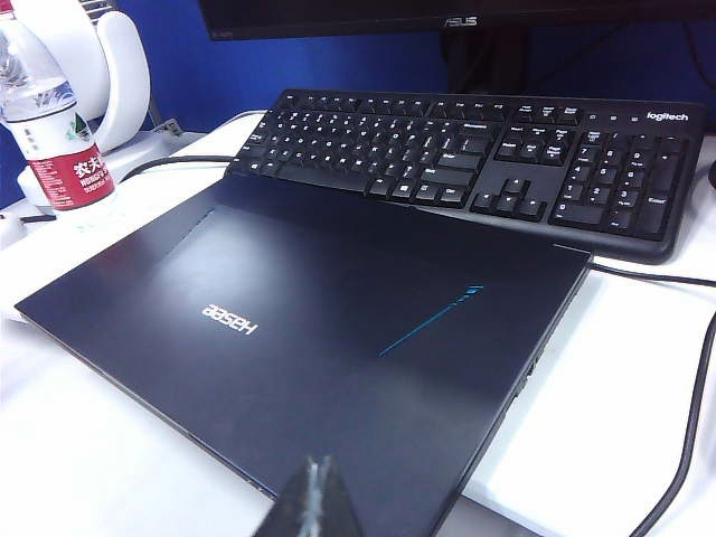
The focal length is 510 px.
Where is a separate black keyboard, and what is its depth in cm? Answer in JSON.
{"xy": [590, 173], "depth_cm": 39.9}
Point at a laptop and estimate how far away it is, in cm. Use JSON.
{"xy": [292, 321], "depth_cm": 32.6}
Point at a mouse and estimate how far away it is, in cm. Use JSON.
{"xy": [13, 229], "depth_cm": 60.7}
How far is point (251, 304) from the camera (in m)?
0.346
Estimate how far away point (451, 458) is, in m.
0.235
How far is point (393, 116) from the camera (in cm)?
51.6
